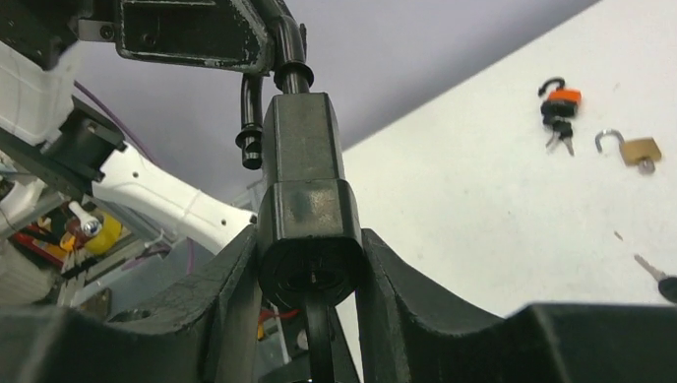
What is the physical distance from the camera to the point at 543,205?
22.34 inches

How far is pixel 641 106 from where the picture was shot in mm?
597

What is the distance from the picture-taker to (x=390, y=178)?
72.1 cm

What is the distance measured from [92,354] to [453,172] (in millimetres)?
661

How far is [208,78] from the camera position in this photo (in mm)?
696

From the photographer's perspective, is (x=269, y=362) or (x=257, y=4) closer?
(x=257, y=4)

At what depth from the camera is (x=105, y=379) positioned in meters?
0.043

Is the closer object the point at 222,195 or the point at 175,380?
the point at 175,380

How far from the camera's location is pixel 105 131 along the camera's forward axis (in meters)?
0.493

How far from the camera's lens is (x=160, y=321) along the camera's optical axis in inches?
2.66

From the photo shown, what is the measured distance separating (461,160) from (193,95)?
0.454 m

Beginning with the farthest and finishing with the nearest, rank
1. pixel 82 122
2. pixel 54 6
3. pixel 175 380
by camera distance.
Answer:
pixel 82 122
pixel 54 6
pixel 175 380

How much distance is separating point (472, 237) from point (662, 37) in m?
0.432

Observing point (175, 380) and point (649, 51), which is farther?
point (649, 51)

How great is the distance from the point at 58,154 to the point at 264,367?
1.241 ft

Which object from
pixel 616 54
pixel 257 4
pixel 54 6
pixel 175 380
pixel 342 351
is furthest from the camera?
pixel 616 54

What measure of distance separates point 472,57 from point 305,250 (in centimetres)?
80.3

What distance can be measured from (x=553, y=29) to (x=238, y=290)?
2.797ft

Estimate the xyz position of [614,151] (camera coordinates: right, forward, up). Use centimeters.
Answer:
(36.1, 57.1, 5.3)

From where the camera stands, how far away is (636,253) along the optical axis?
1.584 feet

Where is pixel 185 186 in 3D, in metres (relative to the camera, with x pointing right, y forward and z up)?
(-0.192, 0.527, 0.006)

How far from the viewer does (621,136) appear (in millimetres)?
577

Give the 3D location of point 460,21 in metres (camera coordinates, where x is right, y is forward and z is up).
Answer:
(0.217, 0.767, 0.305)
